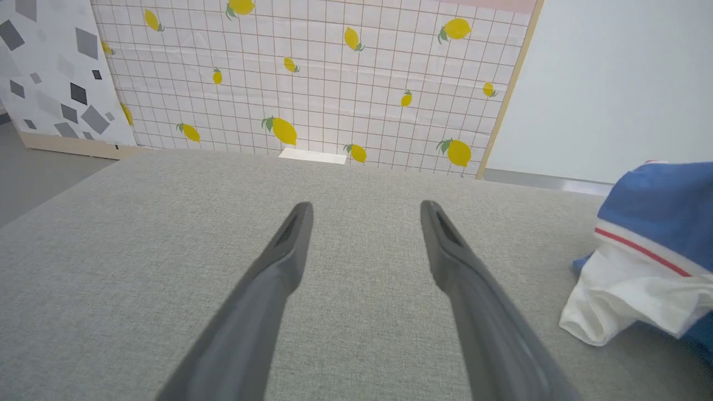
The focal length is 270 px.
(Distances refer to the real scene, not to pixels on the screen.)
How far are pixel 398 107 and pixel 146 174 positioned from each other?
673mm

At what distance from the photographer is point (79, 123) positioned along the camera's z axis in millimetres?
971

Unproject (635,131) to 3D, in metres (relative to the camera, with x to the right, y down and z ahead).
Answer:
(1.035, -0.214, 0.951)

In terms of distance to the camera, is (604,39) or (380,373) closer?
(380,373)

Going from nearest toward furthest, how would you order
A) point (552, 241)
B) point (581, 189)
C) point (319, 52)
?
point (552, 241)
point (319, 52)
point (581, 189)

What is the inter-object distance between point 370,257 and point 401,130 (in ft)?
2.254

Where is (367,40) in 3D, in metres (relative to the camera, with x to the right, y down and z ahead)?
(0.035, -0.413, 0.747)

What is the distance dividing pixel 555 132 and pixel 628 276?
0.995m

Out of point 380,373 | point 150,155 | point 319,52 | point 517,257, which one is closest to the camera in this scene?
point 380,373

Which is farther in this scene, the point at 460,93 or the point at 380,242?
the point at 460,93

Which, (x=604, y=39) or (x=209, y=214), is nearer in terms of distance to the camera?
(x=209, y=214)

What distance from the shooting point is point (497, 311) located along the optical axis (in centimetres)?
6.2

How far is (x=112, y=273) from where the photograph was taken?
215 mm

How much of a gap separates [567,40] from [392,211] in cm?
95.1

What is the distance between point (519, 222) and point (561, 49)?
2.802 ft

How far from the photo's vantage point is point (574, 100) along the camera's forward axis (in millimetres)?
916

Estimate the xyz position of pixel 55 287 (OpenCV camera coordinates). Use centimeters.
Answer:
(-23.6, 7.8, 20.0)

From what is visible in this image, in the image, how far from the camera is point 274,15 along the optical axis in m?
0.733

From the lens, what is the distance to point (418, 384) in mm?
165

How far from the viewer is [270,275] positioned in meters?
0.074

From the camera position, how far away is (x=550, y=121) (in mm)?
961

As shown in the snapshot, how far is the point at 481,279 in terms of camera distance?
0.070 m

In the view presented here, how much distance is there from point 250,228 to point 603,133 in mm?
1262
